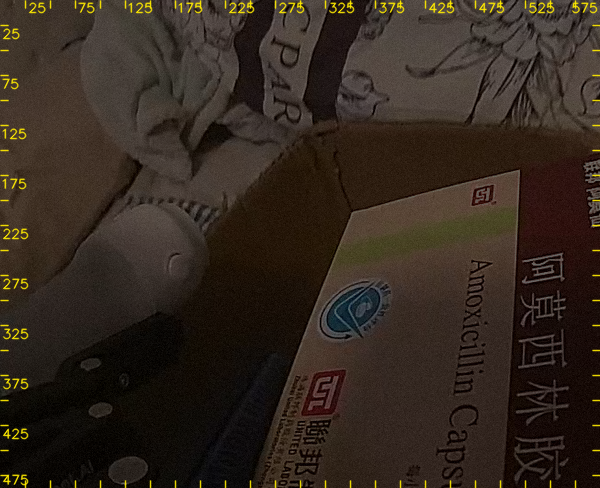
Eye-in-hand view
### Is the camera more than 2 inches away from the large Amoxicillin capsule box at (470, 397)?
Yes

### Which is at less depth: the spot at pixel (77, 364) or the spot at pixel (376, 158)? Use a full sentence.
Of the spot at pixel (376, 158) and the spot at pixel (77, 364), the one nearer the lens is the spot at pixel (77, 364).

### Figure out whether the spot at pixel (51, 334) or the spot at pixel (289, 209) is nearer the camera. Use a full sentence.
Depth-wise, of the spot at pixel (289, 209) and the spot at pixel (51, 334), the nearer is the spot at pixel (51, 334).

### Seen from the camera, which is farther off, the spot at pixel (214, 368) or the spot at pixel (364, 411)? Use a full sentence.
Given the spot at pixel (214, 368) and the spot at pixel (364, 411), the farther one from the lens is the spot at pixel (214, 368).

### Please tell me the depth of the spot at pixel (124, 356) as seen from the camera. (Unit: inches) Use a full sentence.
Looking through the camera, the spot at pixel (124, 356) is about 7.0 inches away.

